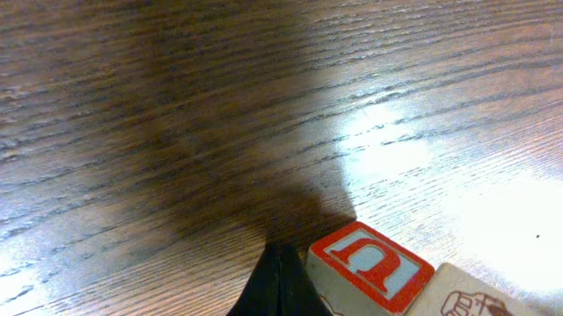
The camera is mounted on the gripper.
Operator: Checking: how far is the surface at column 244, row 298 from my camera right now?
[A] 28.9cm
[B] 13.4cm
[C] 6.3cm
Robot: C
Operator: how far away is the surface at column 95, row 236 from the camera in this shot
[A] 3.0cm
[B] 4.6cm
[C] 7.0cm
Robot: C
Operator: Is the separation between the surface at column 215, row 219 and the camera under 4.4cm?
[A] No
[B] Yes
Robot: A
Operator: Distance of the surface at column 302, row 94 relative to the surface at column 261, row 51 in cm?
Robot: 1.6cm
Operator: At what distance from the camera does the surface at column 228, row 100 appear?
[A] 1.6cm
[B] 3.3cm
[C] 6.9cm
Robot: C
